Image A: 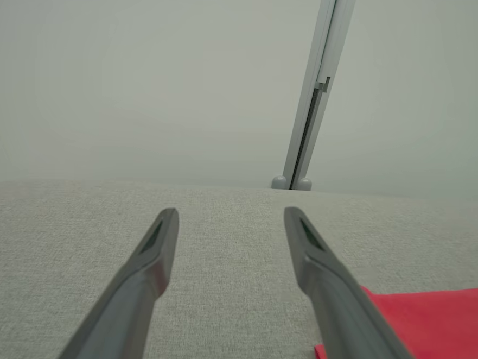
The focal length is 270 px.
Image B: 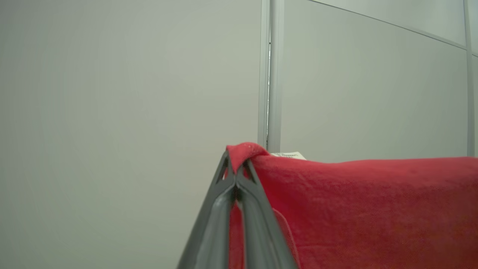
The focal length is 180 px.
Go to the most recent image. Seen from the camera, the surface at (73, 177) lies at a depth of 42.1 cm.
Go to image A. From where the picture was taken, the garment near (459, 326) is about 19.0 cm away.
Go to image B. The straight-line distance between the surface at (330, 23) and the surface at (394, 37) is 30.7 cm.
